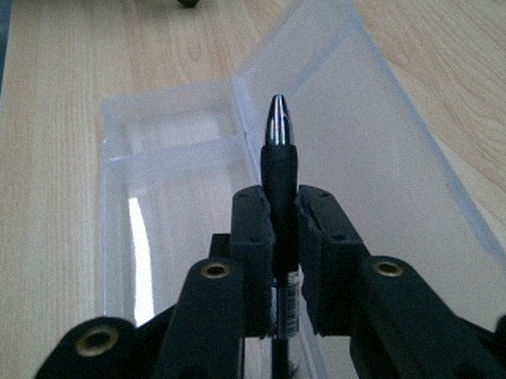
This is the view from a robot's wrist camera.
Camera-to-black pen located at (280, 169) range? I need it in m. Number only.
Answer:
0.10
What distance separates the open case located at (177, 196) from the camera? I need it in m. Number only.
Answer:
0.17
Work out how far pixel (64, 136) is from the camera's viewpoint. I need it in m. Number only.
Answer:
0.20
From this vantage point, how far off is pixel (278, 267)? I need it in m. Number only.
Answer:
0.09
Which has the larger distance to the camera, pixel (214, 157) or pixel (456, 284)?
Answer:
pixel (214, 157)
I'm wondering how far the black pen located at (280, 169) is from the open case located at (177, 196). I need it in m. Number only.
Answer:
0.09
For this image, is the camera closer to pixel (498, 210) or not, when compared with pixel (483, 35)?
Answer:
yes
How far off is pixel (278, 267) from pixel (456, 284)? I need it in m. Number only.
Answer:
0.10
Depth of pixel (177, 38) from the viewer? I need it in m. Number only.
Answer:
0.24
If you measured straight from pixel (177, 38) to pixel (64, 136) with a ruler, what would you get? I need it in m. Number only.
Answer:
0.10
